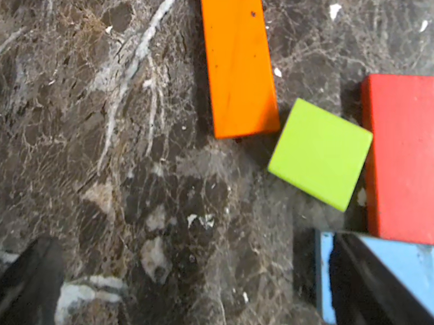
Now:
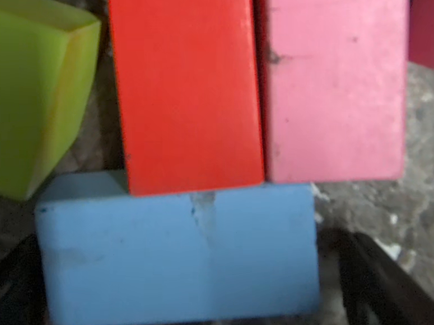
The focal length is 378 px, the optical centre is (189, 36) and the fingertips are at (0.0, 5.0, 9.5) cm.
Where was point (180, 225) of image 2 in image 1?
[410, 263]
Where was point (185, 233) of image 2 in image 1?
[413, 269]
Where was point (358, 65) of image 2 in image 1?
out of view
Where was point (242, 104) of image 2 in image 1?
out of view
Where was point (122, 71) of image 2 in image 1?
[378, 163]
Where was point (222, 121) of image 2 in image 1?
out of view
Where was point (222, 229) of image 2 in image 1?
out of view
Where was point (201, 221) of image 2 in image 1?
[424, 264]
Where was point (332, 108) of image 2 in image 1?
out of view
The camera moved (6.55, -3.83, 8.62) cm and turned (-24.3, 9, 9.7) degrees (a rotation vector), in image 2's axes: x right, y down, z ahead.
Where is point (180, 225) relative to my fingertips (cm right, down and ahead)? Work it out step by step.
Match in image 1: (410, 263)
Lens distortion: small
With the camera's turn undone = (410, 263) rotated by (24.3, -9, -9.7) degrees = (332, 45)
Disparity in y = 45 - 225 = -180 px
Pixels from centre = 45 - 36 = 9 px
Depth = (focal length * move down - pixels from centre * move ahead) / disparity = (378 * (-3.83) - 9 * 8.62) / (-180) = (-1447.74 - 77.58) / (-180) = -1525.32 / (-180) = 8.5 cm
Right of the camera ≈ -0.2 cm
Down from the camera ≈ 4.0 cm
From the fingertips = (right, down, depth) - fingertips = (-0.2, 4.0, 8.5) - (0.0, 5.0, 9.5) = (-0.2, -1.0, -1.0) cm
Is that point where the fingertips would close? maybe
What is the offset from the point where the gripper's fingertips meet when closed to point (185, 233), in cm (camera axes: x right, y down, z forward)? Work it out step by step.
Match in image 1: (413, 269)
Lens distortion: small
With the camera's turn undone = (413, 269) rotated by (24.3, -9, -9.7) degrees = (334, 49)
Disparity in y = 49 - 233 = -184 px
Pixels from centre = 49 - 36 = 13 px
Depth = (focal length * move down - pixels from centre * move ahead) / disparity = (378 * (-3.83) - 13 * 8.62) / (-184) = (-1447.74 - 112.06) / (-184) = -1559.8 / (-184) = 8.5 cm
Right of the camera ≈ -0.1 cm
Down from the camera ≈ 4.2 cm
From the fingertips = (right, down, depth) - fingertips = (-0.1, 4.2, 8.5) - (0.0, 5.0, 9.5) = (-0.1, -0.8, -1.0) cm
Is that point where the fingertips would close? maybe
